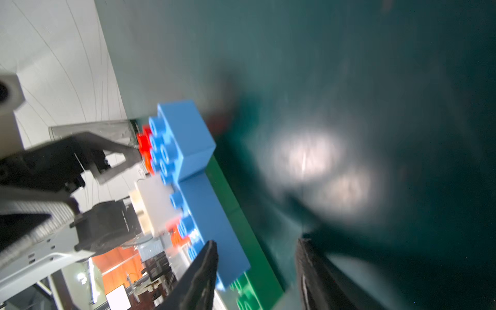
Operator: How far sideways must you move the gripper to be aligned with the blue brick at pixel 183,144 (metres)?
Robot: 0.034 m to the left.
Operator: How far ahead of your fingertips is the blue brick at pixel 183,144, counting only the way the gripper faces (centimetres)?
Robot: 1.7 cm.
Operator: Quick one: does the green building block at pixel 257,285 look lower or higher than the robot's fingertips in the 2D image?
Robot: Lower.
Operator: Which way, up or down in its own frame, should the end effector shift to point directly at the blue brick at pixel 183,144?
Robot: Up.
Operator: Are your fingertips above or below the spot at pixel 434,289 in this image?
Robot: Above.
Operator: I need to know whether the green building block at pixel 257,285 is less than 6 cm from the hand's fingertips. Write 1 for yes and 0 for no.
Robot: 1
